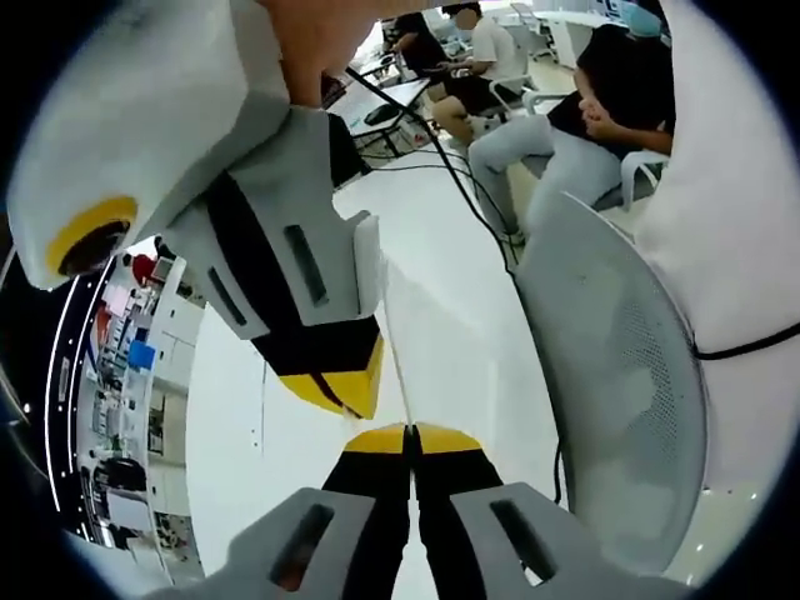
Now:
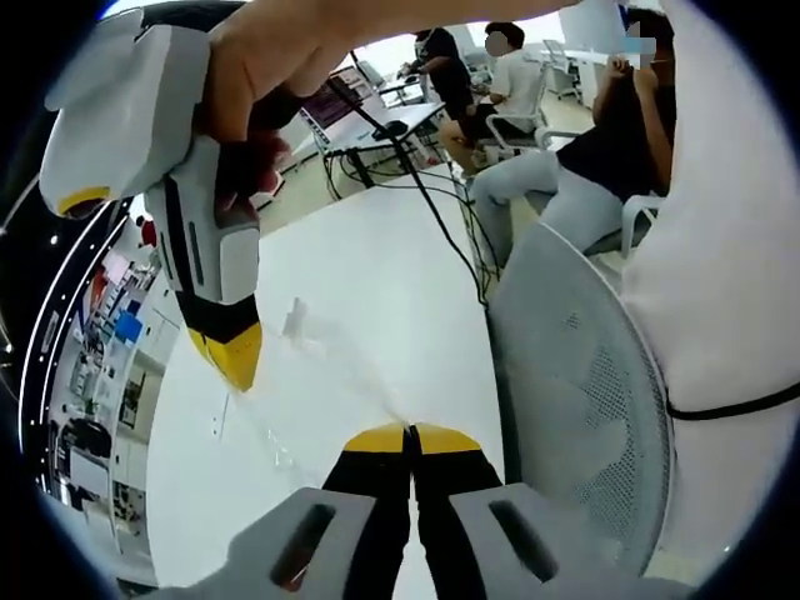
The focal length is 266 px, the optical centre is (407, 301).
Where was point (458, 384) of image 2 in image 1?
[498, 353]
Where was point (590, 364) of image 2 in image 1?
[622, 318]
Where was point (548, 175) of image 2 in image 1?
[542, 138]
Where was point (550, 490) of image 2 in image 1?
[599, 441]
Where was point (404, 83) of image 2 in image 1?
[380, 64]
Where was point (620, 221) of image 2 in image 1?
[619, 178]
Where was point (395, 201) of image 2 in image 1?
[399, 183]
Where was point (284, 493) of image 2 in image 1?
hidden
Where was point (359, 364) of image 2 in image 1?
[397, 349]
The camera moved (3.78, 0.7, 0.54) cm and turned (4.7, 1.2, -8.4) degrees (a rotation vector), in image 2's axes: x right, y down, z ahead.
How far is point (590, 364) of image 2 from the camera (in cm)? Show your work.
In image 1: (622, 318)
Lens distortion: too large to triangulate
Depth by eye ≈ 19.6 cm
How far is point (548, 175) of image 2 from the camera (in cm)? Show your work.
In image 1: (542, 138)
Lens distortion: too large to triangulate
Depth by eye ≈ 75.0 cm
